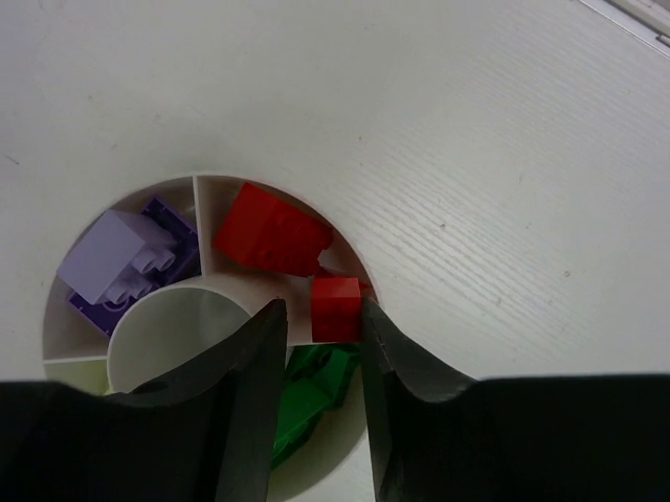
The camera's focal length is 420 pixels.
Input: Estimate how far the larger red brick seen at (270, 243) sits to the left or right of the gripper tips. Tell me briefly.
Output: Probably 2.3cm to the left.
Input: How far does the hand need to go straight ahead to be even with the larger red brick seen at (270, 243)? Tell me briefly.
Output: About 3.6cm along the axis.
